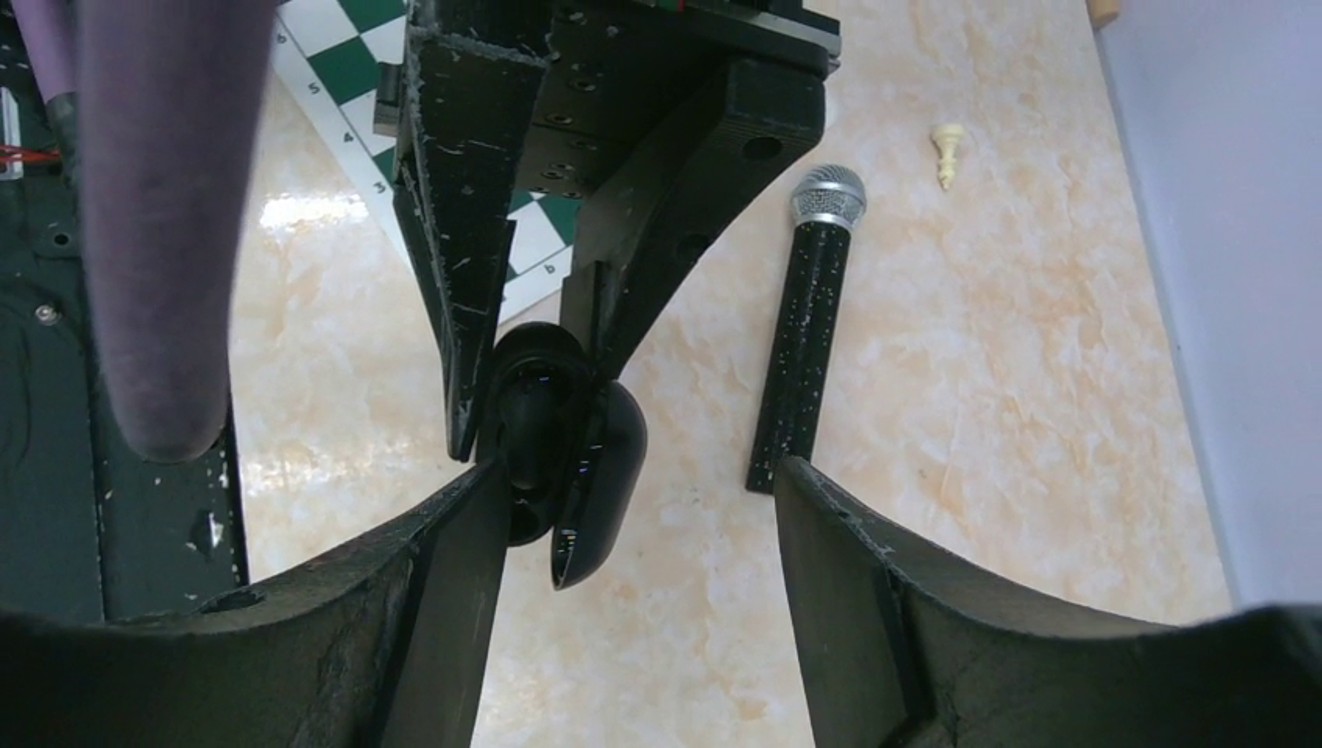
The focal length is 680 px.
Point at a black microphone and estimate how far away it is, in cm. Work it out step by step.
Position in the image: (828, 201)
Opposite edges: (764, 493), (836, 166)
Size in pixels = sqrt((836 - 764)**2 + (493 - 166)**2) = 335 px
Real size ~ 22.2 cm
Distance = focal length * real size / size in pixels = 680 * 22.2 / 335 = 45.1 cm
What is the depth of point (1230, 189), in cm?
53.9
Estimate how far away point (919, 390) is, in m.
0.50
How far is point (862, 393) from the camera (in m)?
0.49
